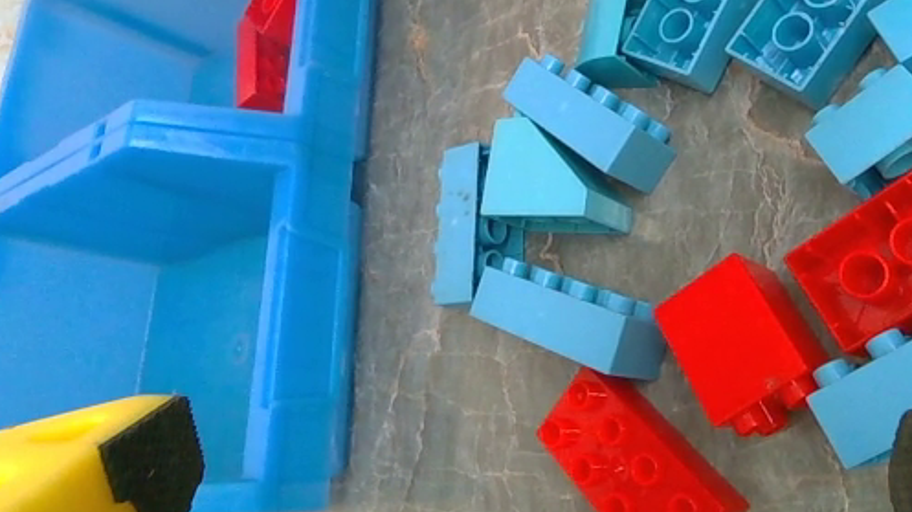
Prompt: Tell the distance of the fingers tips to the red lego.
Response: About 0.141 metres.

